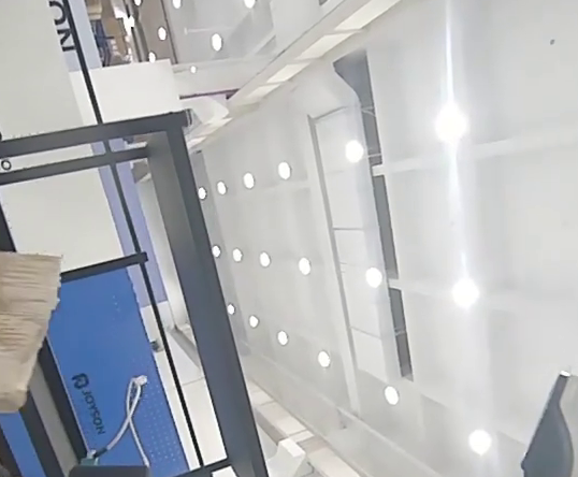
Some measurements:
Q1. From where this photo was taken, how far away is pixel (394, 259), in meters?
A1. 5.709 meters

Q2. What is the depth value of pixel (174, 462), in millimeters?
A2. 3091 millimeters

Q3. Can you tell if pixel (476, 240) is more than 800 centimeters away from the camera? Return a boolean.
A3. false

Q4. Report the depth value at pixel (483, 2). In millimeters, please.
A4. 4601 millimeters

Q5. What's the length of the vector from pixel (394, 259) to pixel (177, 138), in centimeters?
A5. 503.6 centimeters

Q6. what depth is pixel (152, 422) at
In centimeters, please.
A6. 303.3 centimeters

